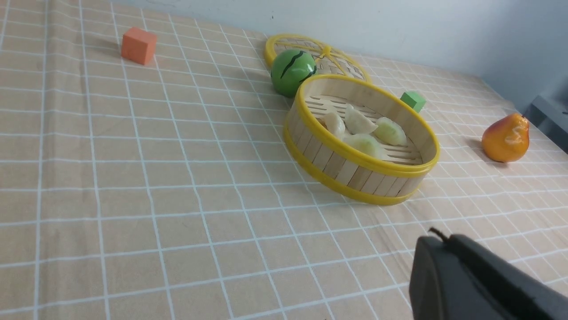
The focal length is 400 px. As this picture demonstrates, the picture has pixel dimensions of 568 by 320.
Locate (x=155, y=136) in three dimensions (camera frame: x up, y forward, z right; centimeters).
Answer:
(3.5, 48.3, -15.8)

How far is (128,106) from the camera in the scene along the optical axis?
0.508 meters

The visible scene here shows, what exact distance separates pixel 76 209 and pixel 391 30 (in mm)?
809

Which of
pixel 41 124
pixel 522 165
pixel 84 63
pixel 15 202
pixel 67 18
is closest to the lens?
pixel 15 202

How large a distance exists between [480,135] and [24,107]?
33.22 inches

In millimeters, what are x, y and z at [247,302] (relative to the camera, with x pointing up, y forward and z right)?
(-124, 364, -36)

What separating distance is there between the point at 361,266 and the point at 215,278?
0.563 feet

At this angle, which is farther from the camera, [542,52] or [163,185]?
[542,52]

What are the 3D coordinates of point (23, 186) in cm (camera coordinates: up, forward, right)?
(-2.0, 36.4, -23.8)

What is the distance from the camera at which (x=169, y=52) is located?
64.8 cm

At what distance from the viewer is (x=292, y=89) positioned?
2.090ft

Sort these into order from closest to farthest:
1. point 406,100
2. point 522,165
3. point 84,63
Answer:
1. point 84,63
2. point 406,100
3. point 522,165

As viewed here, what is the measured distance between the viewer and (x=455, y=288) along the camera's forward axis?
8.9 cm

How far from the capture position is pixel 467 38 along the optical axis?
1.039m

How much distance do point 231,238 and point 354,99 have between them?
35.3 centimetres

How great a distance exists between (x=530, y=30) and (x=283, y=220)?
1.002 meters

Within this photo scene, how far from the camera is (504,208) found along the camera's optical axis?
27.11 inches

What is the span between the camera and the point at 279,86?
0.645 meters

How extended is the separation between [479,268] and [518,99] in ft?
4.581

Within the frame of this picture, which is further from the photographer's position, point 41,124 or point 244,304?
point 41,124

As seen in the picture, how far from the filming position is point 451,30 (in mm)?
1003

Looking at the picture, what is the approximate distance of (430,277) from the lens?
0.098 meters

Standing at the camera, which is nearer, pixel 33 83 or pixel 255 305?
pixel 255 305
